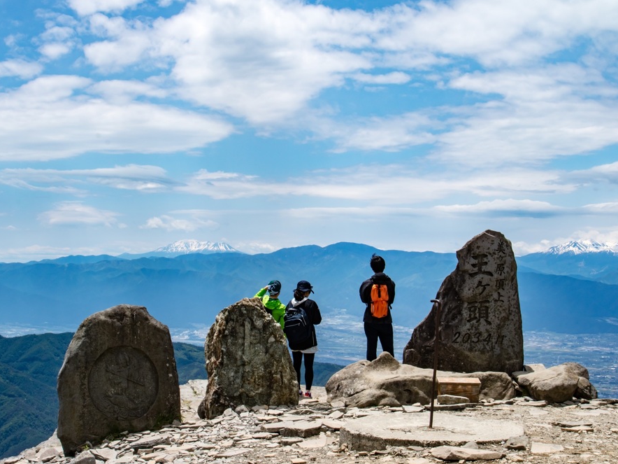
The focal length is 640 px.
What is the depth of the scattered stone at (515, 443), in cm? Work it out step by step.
Edges: (504, 443), (529, 443)
Physical size: about 32.9 cm
Size in pixels = 529 - 504 = 25 px
Depth = focal length * physical size / size in pixels = 640 * 32.9 / 25 = 842.2 cm
